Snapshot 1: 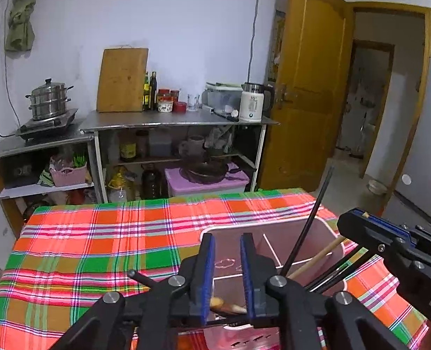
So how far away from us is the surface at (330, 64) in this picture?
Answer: 1423 millimetres.
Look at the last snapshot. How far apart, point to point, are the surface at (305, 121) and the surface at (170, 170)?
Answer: Straight line: 1113 millimetres.
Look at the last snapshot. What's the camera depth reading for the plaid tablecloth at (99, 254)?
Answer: 322 millimetres from the camera.
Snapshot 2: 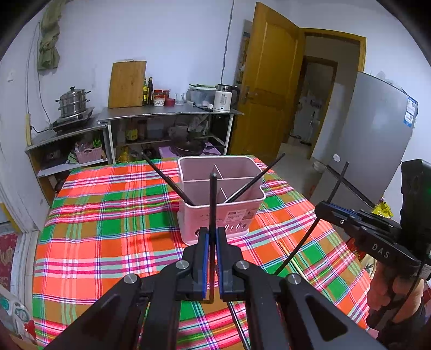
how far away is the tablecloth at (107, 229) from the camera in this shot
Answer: It's about 284 millimetres away.
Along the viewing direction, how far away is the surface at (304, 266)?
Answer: I'd estimate 280 millimetres.
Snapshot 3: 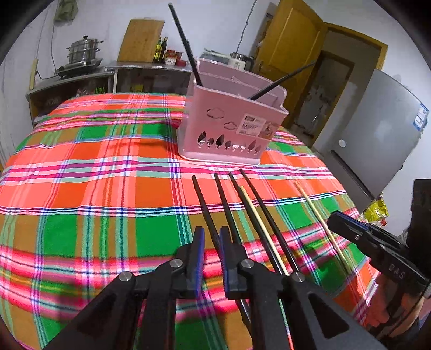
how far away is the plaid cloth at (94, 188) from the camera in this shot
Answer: Estimated at 154 millimetres.
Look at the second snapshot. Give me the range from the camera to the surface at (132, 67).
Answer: Roughly 1112 millimetres from the viewpoint.
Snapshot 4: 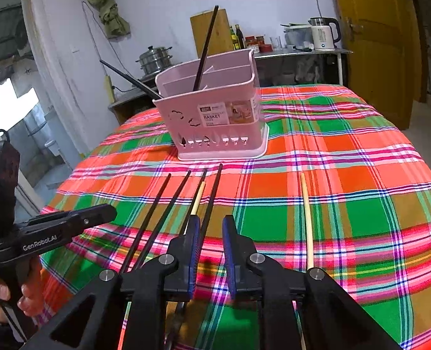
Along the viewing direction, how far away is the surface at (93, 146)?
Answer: The camera is 1253 millimetres from the surface at (93, 146).
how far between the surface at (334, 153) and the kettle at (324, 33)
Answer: Somewhere around 1179 millimetres.
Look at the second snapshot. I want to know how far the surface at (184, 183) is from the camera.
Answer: Maybe 270 millimetres.
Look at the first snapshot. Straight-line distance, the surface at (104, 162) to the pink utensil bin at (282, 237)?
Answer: That's roughly 1331 millimetres.
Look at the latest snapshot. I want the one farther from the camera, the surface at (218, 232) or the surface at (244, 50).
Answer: I think the surface at (244, 50).
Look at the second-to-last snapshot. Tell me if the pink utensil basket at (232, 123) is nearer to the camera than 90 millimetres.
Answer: No
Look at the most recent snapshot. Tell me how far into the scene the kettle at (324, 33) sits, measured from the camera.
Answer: Roughly 833 millimetres from the viewpoint.
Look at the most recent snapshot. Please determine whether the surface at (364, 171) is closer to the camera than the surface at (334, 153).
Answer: Yes
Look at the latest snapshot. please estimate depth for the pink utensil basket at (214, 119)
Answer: I'd estimate 252 millimetres.
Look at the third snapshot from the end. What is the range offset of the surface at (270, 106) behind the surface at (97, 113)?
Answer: Around 478 millimetres, I think.
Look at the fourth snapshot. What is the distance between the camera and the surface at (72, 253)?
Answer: Close to 208 millimetres.
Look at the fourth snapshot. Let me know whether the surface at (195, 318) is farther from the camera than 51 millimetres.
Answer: Yes
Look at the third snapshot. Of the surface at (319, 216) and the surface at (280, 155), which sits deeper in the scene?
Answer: Farther: the surface at (280, 155)
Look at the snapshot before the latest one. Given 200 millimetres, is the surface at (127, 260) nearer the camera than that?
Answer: Yes
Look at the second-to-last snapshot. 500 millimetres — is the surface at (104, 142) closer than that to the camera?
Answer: Yes
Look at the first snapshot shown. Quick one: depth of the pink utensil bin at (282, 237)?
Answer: Around 237 millimetres.
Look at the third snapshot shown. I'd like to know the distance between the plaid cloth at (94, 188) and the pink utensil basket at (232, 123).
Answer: roughly 195 millimetres
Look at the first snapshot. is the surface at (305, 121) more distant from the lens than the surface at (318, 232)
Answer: Yes
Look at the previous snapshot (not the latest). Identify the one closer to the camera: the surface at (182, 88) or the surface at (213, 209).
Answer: The surface at (213, 209), I think.
